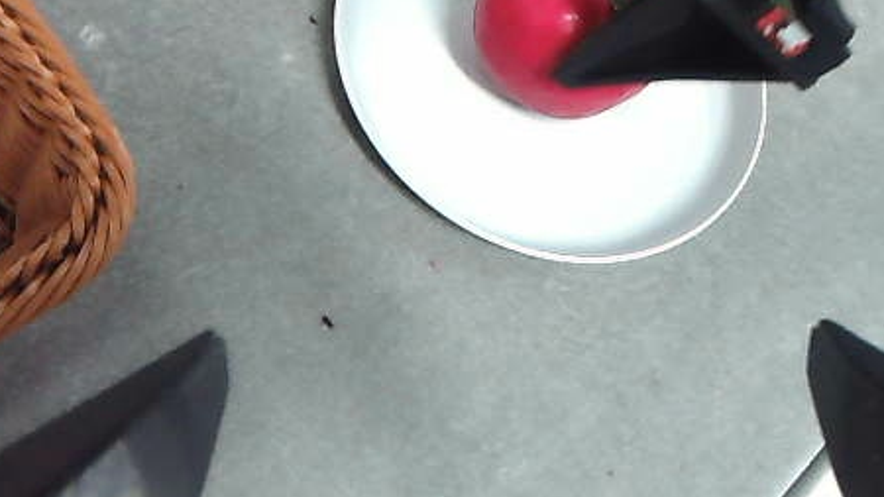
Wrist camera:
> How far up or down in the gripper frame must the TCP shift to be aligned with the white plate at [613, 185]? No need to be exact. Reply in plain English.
The up/down move of the end effector in its own frame that lines it up with the white plate at [613, 185] is 0.08 m down.
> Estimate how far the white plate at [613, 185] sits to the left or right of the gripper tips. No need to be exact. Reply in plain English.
Compared with the fingertips, the white plate sits off to the side by 0.04 m to the right.
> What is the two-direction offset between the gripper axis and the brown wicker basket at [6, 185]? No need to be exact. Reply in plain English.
In the end effector's frame, pointing the fingers straight at the brown wicker basket at [6, 185] calls for a shift of 0.16 m to the left and 0.04 m down.
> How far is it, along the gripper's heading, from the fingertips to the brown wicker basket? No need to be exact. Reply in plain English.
Ignoring sideways offset, the brown wicker basket is ahead of the fingertips along the approach axis by 0.15 m.
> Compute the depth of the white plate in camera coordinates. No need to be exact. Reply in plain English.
From the viewpoint of this photo, the white plate is 0.36 m away.
